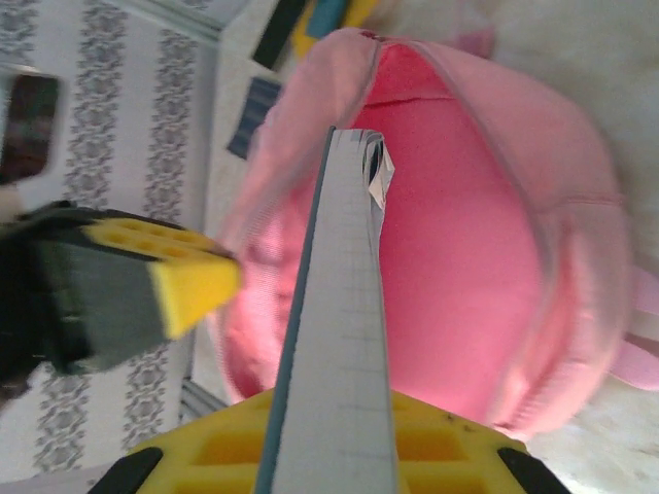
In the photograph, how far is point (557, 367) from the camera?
0.23 meters

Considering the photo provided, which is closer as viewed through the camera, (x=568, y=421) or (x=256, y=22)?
(x=568, y=421)

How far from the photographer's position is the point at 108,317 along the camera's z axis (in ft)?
0.55

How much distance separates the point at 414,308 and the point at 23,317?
0.21 m

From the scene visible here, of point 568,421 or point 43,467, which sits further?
point 43,467

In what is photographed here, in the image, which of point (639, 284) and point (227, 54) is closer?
point (639, 284)

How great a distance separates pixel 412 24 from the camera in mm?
398

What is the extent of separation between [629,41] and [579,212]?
0.399 feet

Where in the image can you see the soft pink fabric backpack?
(453, 237)

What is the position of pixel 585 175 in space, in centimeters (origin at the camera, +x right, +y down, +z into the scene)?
(14.9, -4.2, 23.5)

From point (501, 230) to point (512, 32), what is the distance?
0.17 metres

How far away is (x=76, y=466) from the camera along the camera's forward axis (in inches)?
27.33

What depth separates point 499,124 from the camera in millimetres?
237

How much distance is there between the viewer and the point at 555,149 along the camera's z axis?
0.24m

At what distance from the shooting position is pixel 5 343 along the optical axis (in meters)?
0.15

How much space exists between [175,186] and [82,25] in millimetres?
322

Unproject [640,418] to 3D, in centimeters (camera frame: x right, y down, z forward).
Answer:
(17.9, 9.9, 23.0)

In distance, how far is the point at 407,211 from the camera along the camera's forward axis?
277 millimetres
